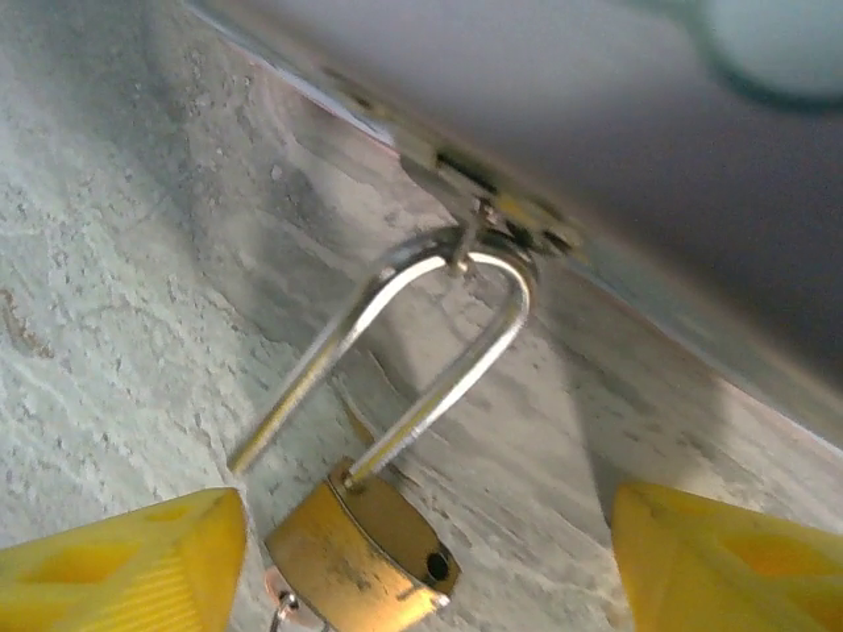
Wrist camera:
the brass padlock located at (358, 556) lateral offset from jaws:
Left 12 mm.
